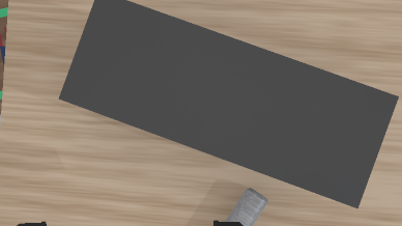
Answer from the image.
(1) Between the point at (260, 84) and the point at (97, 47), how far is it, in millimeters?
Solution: ~54 mm.
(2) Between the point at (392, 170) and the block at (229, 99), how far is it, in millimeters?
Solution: ~94 mm.
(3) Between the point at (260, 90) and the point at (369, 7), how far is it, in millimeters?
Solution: ~84 mm.
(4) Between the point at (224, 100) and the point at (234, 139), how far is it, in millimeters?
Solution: ~13 mm.
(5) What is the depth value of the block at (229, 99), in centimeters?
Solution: ~14 cm.
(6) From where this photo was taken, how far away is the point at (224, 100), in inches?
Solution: ~5 in.
